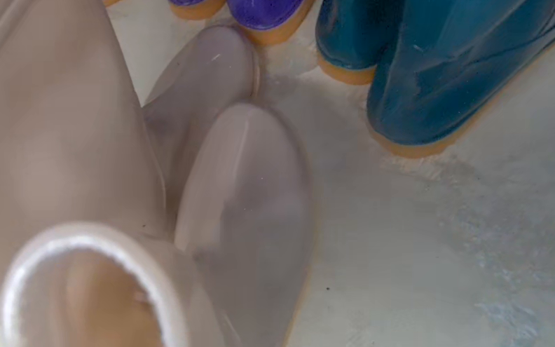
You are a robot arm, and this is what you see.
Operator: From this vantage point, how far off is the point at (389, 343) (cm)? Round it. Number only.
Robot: 35
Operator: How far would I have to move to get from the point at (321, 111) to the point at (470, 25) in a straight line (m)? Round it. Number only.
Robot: 0.19
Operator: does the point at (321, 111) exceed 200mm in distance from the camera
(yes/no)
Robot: yes
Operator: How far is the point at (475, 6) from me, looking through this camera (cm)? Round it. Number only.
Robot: 21
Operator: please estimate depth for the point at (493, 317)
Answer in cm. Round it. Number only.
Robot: 36
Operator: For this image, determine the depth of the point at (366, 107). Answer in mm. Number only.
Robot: 404
